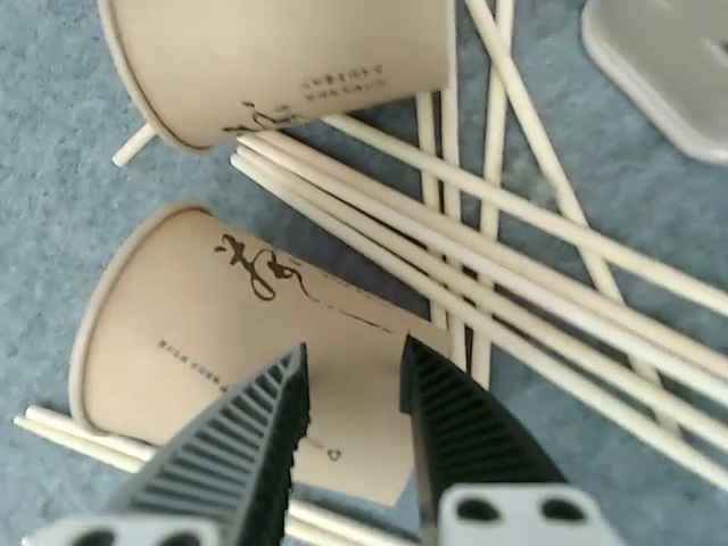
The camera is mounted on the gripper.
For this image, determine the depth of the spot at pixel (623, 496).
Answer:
Its depth is about 15.2 cm.
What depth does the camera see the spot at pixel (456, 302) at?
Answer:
Roughly 16.3 cm from the viewpoint.
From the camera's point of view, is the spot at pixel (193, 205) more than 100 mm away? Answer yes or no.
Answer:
Yes.
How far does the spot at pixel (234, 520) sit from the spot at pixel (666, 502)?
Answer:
The distance is about 13.3 cm.
